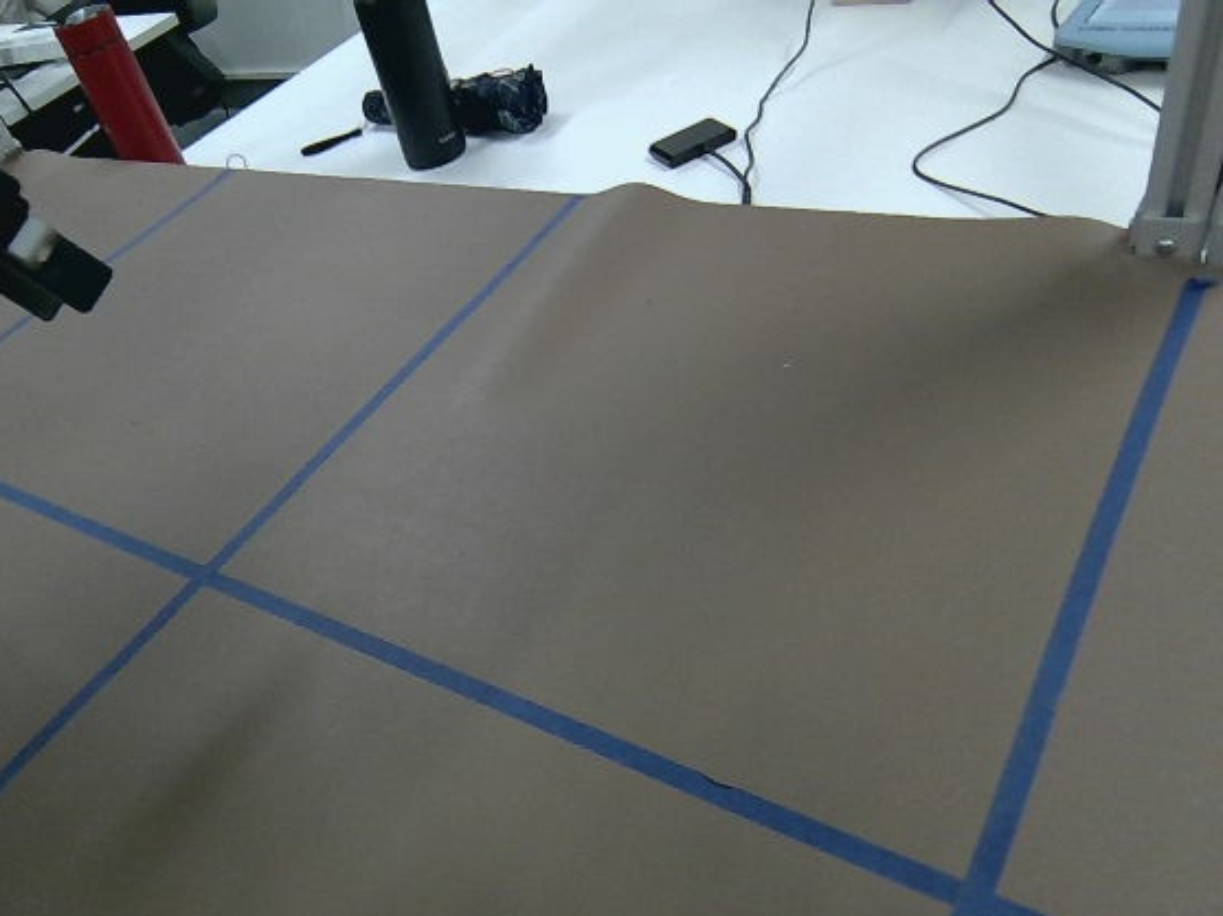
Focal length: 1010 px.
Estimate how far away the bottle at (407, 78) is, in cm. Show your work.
True span ≈ 6.6 cm
Edges: (383, 87), (443, 67)
Apparent span = √((443 - 383)² + (87 - 67)²) = 63 px
Depth = focal length × true span / apparent span = 1010 × 6.6 / 63 = 105.8 cm
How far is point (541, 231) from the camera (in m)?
0.723
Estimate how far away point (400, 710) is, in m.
0.451
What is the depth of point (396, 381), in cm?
63.7
